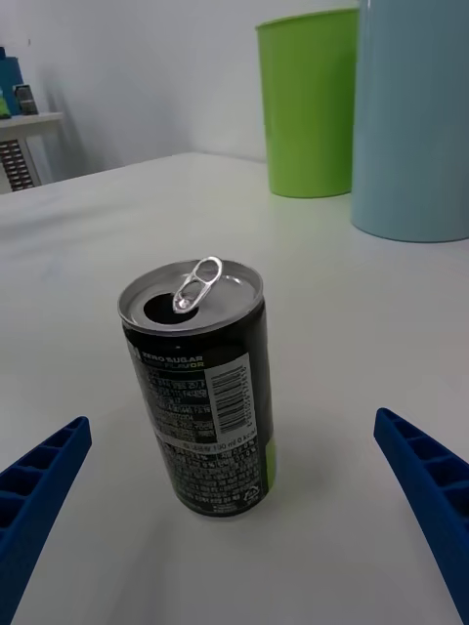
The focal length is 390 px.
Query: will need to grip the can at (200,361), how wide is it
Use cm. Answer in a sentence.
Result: A gripper closing on the can at (200,361) needs an opening of about 4.7 centimeters.
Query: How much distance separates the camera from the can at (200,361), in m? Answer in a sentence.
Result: The depth of the can at (200,361) is 0.122 meters.
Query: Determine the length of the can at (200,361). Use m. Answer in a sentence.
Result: The physical length of the can at (200,361) comes to roughly 0.112 meters.
